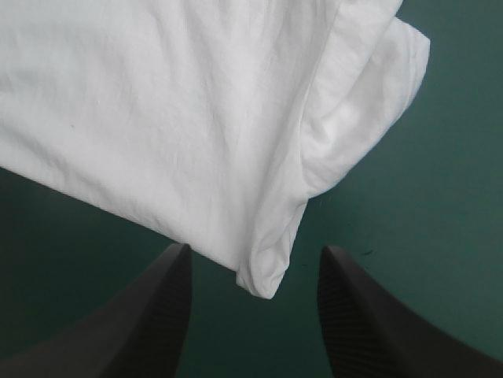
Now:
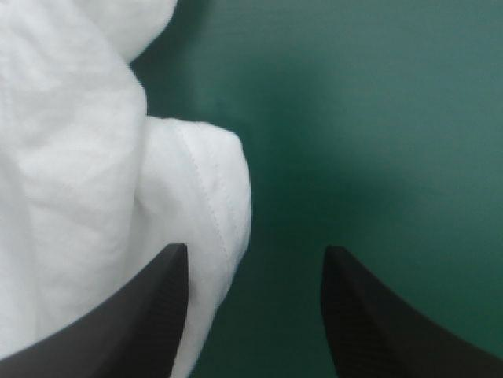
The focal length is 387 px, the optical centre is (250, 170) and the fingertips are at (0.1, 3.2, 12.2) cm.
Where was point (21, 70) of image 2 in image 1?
out of view
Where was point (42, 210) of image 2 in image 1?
[337, 36]
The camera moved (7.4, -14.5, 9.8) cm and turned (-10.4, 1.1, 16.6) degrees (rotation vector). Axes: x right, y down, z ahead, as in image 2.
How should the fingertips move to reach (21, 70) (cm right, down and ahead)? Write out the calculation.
In image 1: out of view, so can't triangulate
Depth ≈ 11.0 cm
Right of the camera = (x − centre x) × depth / focal length = (21 − 250) × 11.0 / 387 = -6.5 cm
Down from the camera = (y − centre y) × depth / focal length = (70 − 170) × 11.0 / 387 = -2.8 cm
From the fingertips = (right, down, depth) − fingertips = (-6.5, -2.8, 11.0) − (0.1, 3.2, 12.2) = (-6.6, -6.0, -1.2) cm
Between the fingers? no
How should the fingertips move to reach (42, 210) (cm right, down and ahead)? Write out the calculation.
In image 1: (337, 36)
Lens distortion: small
Corrected for the turn = (337, 36) rotated by (10.4, -1.1, -16.6) degrees = (281, -68)
Parallax in y = -68 − 210 = -278 px
Pixels from centre = -68 − 170 = -238 px
Depth = (focal length × move down − pixels from centre × move ahead) / parallax = (387 × (-14.5) − (-238) × 9.8) / (-278) = (-5611.5 − (-2332.4)) / (-278) = -3279.1 / (-278) = 11.8 cm
Right of the camera = (x − centre x) × depth / focal length = (42 − 250) × 11.8 / 387 = -6.3 cm
Down from the camera = (y − centre y) × depth / focal length = (210 − 170) × 11.8 / 387 = 1.2 cm
From the fingertips = (right, down, depth) − fingertips = (-6.3, 1.2, 11.8) − (0.1, 3.2, 12.2) = (-6.4, -2.0, -0.4) cm
Between the fingers? no
